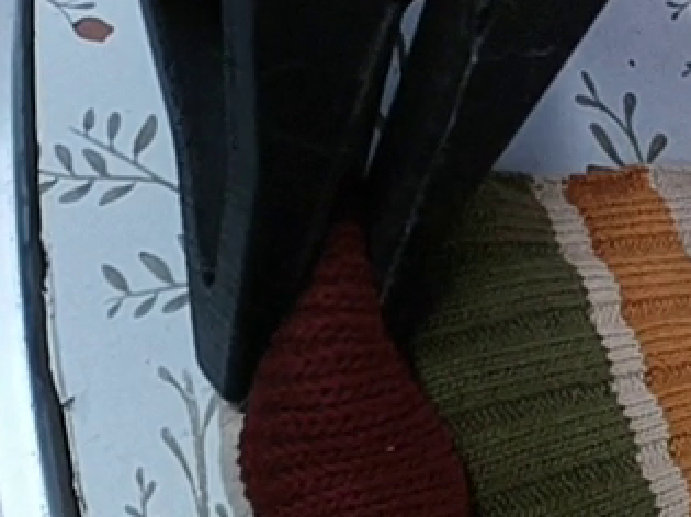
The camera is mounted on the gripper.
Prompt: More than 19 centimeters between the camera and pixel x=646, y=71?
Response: No

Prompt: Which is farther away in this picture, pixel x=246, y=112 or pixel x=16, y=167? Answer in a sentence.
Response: Pixel x=16, y=167, it's more distant.

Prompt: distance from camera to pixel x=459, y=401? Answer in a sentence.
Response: That's 10.3 centimeters.

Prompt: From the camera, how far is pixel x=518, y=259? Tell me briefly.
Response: 11.3 centimeters or so.

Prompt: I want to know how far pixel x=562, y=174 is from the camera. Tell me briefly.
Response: Approximately 13.2 centimeters.

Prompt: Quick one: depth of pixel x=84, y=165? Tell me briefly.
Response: Depth: 12.6 centimeters.

